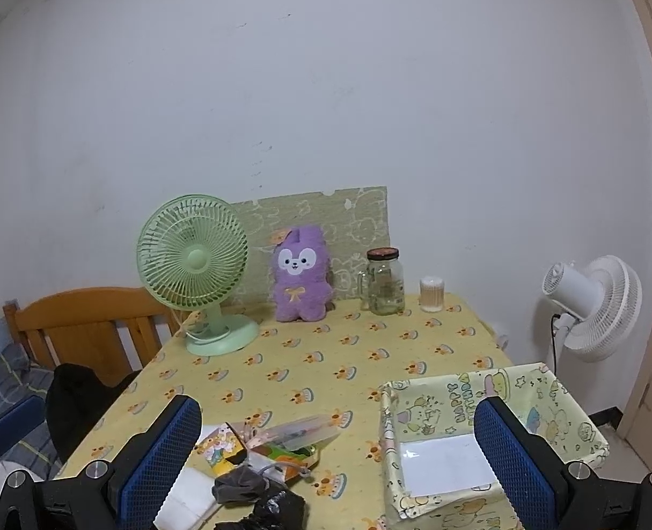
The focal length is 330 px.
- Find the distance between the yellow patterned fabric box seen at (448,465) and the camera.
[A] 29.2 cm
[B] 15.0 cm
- [A]
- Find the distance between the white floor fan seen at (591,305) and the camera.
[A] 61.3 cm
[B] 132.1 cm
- [A]
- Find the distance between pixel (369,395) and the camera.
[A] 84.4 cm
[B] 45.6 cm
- [B]
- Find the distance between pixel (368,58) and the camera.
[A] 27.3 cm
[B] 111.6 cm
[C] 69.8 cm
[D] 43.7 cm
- [C]
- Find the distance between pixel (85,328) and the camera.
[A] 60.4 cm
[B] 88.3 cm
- [B]
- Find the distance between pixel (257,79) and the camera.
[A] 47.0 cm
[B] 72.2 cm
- [B]
